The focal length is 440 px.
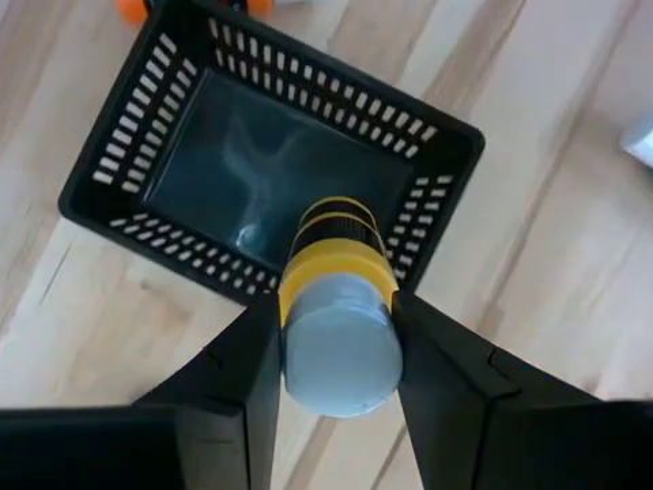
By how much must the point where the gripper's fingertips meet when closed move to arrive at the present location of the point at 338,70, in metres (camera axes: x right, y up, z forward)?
(0.000, 0.094, 0.081)

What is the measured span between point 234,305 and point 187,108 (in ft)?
0.363

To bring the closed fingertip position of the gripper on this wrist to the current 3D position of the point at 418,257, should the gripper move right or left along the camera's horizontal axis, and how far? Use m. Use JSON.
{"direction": "right", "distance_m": 0.036}

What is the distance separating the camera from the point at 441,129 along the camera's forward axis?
0.197 m

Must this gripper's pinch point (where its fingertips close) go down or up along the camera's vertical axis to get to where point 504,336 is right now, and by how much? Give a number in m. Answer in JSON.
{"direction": "down", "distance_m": 0.032}

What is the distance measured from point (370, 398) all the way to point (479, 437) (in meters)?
0.029

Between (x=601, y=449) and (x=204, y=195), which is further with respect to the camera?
(x=204, y=195)

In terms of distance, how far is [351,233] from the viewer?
0.125 metres

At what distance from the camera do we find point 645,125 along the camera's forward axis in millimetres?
233

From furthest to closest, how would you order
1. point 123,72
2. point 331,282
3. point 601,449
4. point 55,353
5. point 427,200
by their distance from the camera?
1. point 55,353
2. point 427,200
3. point 123,72
4. point 331,282
5. point 601,449

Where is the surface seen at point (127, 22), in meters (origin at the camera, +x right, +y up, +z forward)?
(-0.110, 0.123, 0.237)

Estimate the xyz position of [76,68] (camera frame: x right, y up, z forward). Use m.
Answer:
(-0.138, 0.097, 0.235)

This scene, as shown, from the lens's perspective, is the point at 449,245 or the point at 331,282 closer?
the point at 331,282

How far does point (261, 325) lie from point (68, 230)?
0.200m

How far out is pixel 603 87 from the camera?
252mm

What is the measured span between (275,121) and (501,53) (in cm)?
13.0

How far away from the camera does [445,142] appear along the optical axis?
0.204 metres

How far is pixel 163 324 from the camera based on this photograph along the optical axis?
0.785 ft

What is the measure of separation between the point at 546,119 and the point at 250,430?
0.247m

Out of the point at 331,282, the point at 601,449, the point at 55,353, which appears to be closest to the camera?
the point at 601,449

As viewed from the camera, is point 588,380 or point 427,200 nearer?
point 427,200

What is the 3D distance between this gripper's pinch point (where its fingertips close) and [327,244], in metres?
0.020

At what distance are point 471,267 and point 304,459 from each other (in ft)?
0.462

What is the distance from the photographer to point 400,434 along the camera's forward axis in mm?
247

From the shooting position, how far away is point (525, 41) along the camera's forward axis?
249 mm

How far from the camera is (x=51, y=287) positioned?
0.236m

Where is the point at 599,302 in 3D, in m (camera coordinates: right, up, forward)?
(0.151, -0.032, 0.252)
